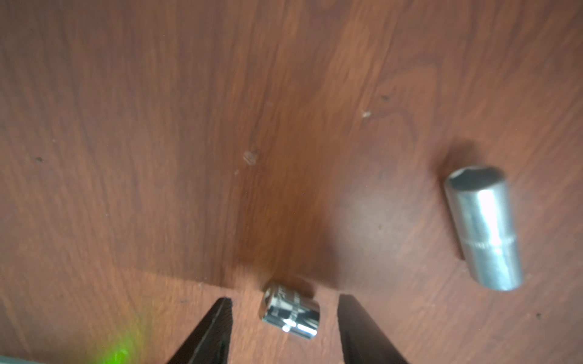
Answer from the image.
(1) As the gripper's camera sees it, which way, up or down, to aim at the long socket at (483,226)?
Solution: up
(2) Which way and how far, horizontally and vertically, to line the fingers up with the short socket at (291,312)?
Solution: right by 0.1 cm, then down by 0.5 cm
(3) Quick one: depth of the long socket at (483,226)?
Solution: 7.4 cm
(4) What lateral offset do the fingertips have to make up to be aligned with the long socket at (483,226)?
Solution: right by 7.1 cm
